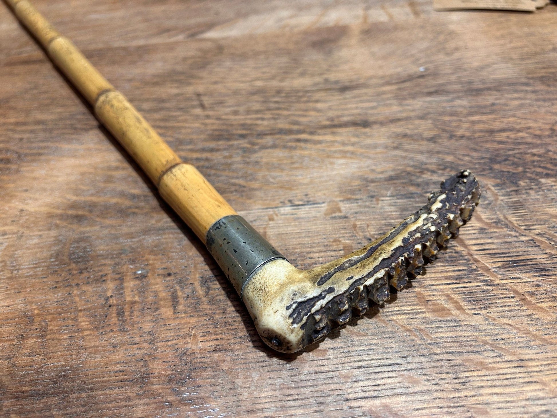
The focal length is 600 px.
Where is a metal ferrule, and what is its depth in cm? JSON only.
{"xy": [239, 249], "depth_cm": 22.6}
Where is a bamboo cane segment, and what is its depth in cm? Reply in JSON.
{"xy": [136, 135], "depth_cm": 27.0}
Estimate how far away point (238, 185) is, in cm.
27.6
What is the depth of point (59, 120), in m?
0.310
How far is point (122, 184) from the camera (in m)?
0.280
